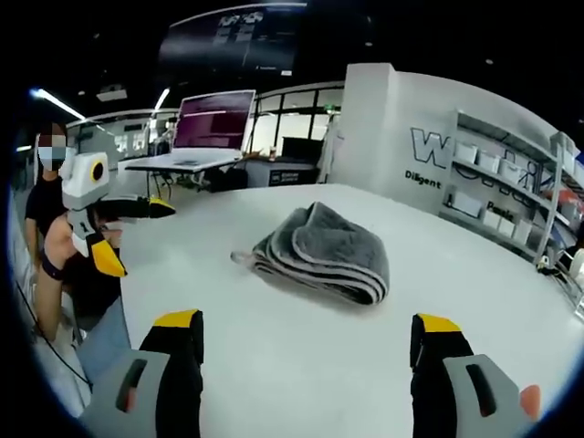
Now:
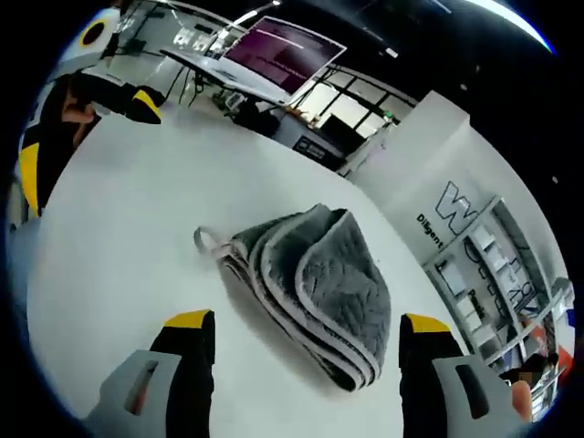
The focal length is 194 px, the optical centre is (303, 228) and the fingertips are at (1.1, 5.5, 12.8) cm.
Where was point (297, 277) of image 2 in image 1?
[294, 247]
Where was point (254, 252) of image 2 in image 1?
[267, 250]
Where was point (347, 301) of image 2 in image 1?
[336, 248]
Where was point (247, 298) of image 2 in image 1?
[278, 279]
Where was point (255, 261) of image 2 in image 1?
[270, 254]
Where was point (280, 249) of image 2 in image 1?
[282, 241]
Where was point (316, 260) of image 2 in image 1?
[300, 233]
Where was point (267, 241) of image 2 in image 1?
[271, 240]
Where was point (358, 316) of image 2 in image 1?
[347, 253]
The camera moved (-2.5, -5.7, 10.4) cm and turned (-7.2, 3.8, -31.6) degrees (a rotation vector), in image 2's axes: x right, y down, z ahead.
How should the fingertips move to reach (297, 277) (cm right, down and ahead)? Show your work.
In image 1: (294, 247)
Lens distortion: small
Corrected for the turn = (294, 247) rotated by (7.2, -3.8, 31.6) degrees = (280, 213)
Disparity in y = 213 - 277 = -64 px
Pixels from centre = 213 - 228 = -15 px
Depth = (focal length * move down - pixels from centre * move ahead) / disparity = (194 * (-5.7) - (-15) * 10.4) / (-64) = (-1105.8 - (-156)) / (-64) = -949.8 / (-64) = 14.8 cm
Right of the camera = (x - centre x) * depth / focal length = (297 - 303) * 14.8 / 194 = -0.5 cm
Down from the camera = (y - centre y) * depth / focal length = (277 - 228) * 14.8 / 194 = 3.7 cm
Offset = (right, down, depth) - fingertips = (-0.5, 3.7, 14.8) - (1.1, 5.5, 12.8) = (-1.6, -1.8, 2.0) cm
If I closed now, would that point be between the fingertips? no
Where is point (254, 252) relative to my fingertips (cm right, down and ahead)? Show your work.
In image 1: (267, 250)
Lens distortion: small
Corrected for the turn = (267, 250) rotated by (7.2, -3.8, 31.6) degrees = (254, 201)
Disparity in y = 201 - 252 = -51 px
Pixels from centre = 201 - 228 = -27 px
Depth = (focal length * move down - pixels from centre * move ahead) / disparity = (194 * (-5.7) - (-27) * 10.4) / (-51) = (-1105.8 - (-280.8)) / (-51) = -825 / (-51) = 16.2 cm
Right of the camera ≈ -4.3 cm
Down from the camera ≈ 2.1 cm
Offset = (right, down, depth) - fingertips = (-4.3, 2.1, 16.2) - (1.1, 5.5, 12.8) = (-5.4, -3.4, 3.4) cm
If I closed now, would that point be between the fingertips? no
